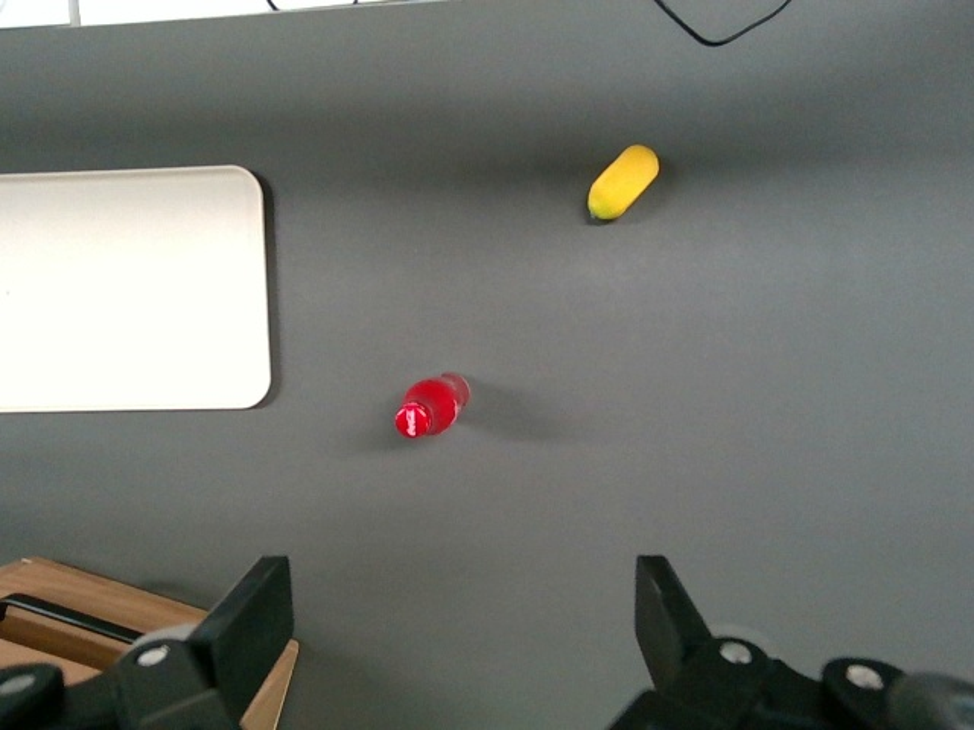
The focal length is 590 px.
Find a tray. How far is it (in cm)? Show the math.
Position in the image: (130, 288)
Opposite edges: (133, 169), (136, 409)
Apparent span = √((136 − 133)² + (409 − 169)²) = 240 px
Physical span ≈ 27.0 cm
Distance = focal length × physical span ÷ apparent span = 590 × 27.0 ÷ 240 = 66.4 cm
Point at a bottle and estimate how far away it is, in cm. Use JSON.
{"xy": [426, 408], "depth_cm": 48.0}
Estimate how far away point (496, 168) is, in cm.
63.3
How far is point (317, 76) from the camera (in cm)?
63.5
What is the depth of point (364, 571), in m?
0.666
